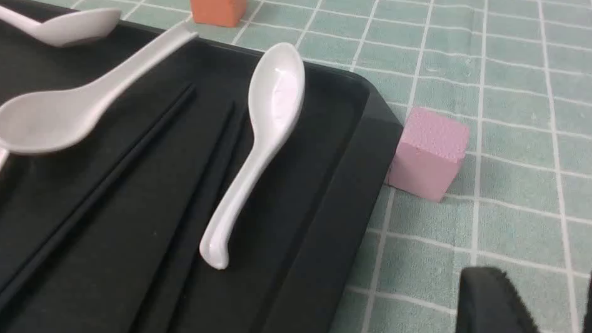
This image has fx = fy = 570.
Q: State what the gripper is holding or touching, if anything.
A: Nothing that can be seen
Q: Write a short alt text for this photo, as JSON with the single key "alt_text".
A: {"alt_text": "White spoons and black sticks in a black tray on a green checked cloth, with a pink block and an orange block beside it."}
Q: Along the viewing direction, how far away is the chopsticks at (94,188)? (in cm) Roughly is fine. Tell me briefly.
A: Looking through the camera, the chopsticks at (94,188) is about 31 centimeters away.
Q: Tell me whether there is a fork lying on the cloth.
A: No, there is no fork on the cloth.
